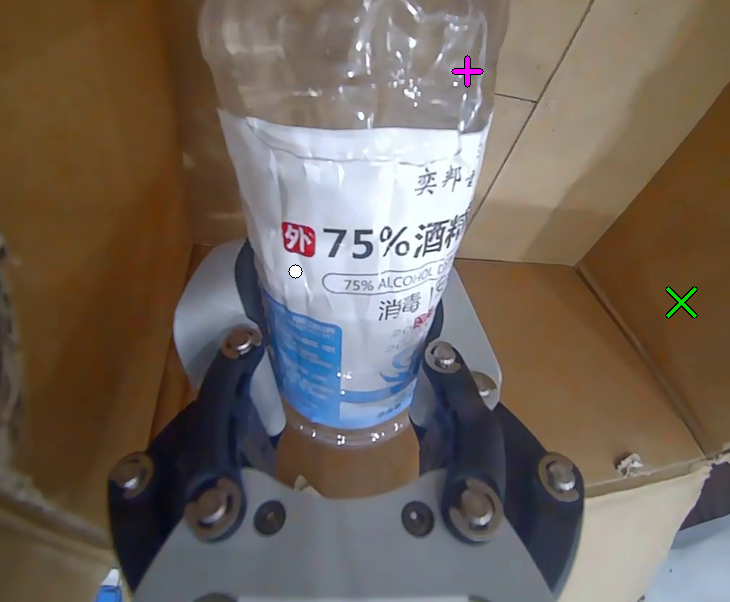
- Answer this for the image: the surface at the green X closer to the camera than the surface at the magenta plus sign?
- No
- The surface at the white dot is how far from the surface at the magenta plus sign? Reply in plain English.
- About 0.052 meters, straight-line.
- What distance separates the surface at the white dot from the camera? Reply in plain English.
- Roughly 0.077 meters from the viewpoint.
